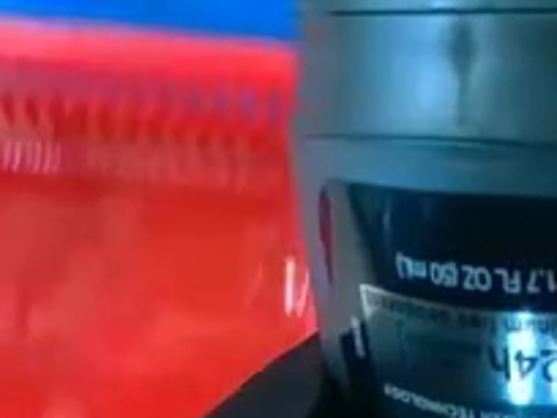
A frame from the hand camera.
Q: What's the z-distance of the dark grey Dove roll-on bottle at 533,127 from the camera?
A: Approx. 6 centimeters
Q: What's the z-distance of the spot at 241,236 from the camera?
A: Approx. 26 centimeters
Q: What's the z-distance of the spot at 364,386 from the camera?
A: Approx. 8 centimeters
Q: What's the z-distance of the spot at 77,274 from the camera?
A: Approx. 26 centimeters
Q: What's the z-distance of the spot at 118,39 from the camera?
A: Approx. 22 centimeters
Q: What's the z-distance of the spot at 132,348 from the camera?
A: Approx. 25 centimeters
